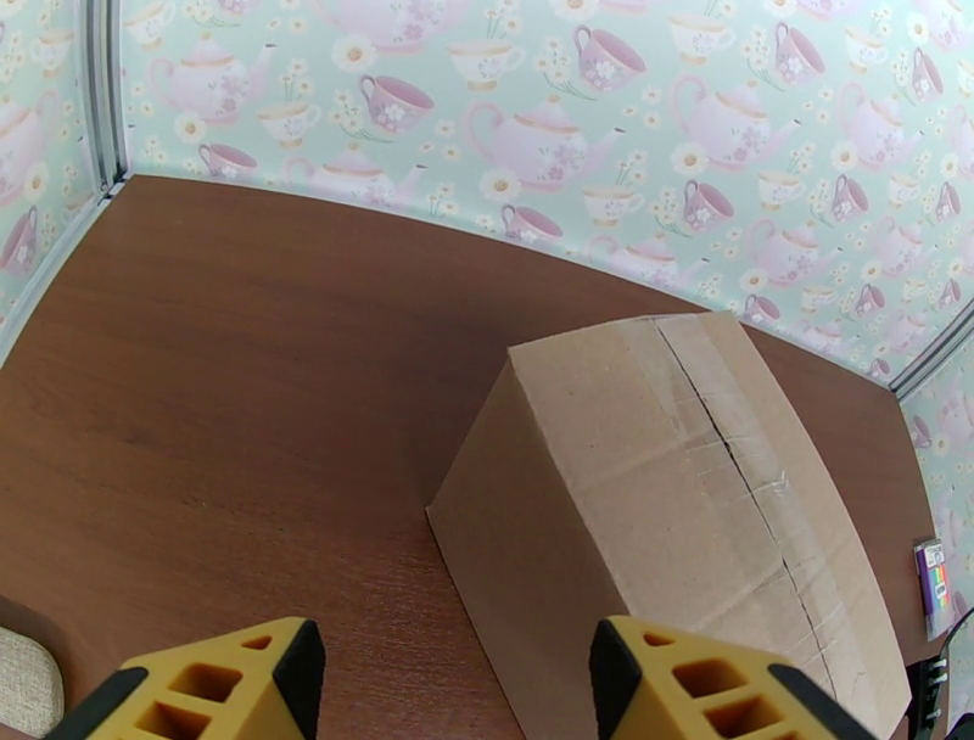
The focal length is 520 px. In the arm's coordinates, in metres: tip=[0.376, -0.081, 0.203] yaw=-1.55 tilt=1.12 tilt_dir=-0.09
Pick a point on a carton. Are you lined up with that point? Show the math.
Carton: pixel (637, 474)
Spot straight below the gripper: (389, 678)
Gap right in the picture ≈ 0.064 m
Gap up in the picture ≈ 0.056 m
Picture right, in the arm's axes = (cos(yaw), sin(yaw)) = (cos(-1.55), sin(-1.55)) = (0.021, -1.000)
Picture up, in the arm's axes = (-sin(yaw), cos(yaw)) = (1.000, 0.021)
Move = gap right · picture right + gap up · picture up = 0.064 · (0.021, -1.000) + 0.056 · (1.000, 0.021) = (0.057, -0.063) m
New position = tip + move = (0.376, -0.081) + (0.057, -0.063) = (0.433, -0.144) m
Length of the move = √(0.057² + (-0.063)²) = 0.085 m
Lined up (within 0.02 m)? 0.085 ≥ 0.02, so no
